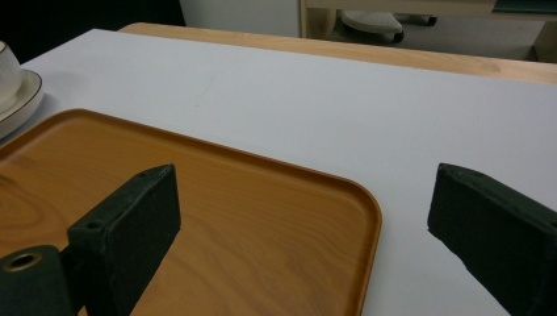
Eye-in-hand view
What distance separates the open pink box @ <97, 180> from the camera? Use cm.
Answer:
no open pink box visible
